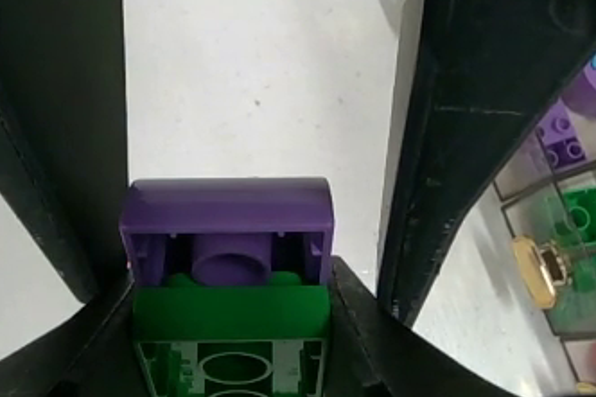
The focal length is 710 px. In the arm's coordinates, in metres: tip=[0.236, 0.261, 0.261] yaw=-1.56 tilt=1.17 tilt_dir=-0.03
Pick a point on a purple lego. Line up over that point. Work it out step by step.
Purple lego: pixel (228, 230)
Where the gripper would land: (240, 274)
Error right in the picture ≈ -0.005 m
Error up in the picture ≈ 0.000 m
Picture right, in the arm's axes = (cos(yaw), sin(yaw)) = (cos(-1.56), sin(-1.56)) = (0.011, -1.000)
Picture up, in the arm's axes = (-sin(yaw), cos(yaw)) = (1.000, 0.011)
Move = error right · picture right + error up · picture up = -0.005 · (0.011, -1.000) + 0.000 · (1.000, 0.011) = (0.000, 0.005) m
Goal = tip + move = (0.236, 0.261) + (0.000, 0.005) = (0.236, 0.266) m
Length of the move = √(0.000² + 0.005²) = 0.005 m
Lined up to begin with (within 0.02 m)? 0.005 < 0.02, so yes
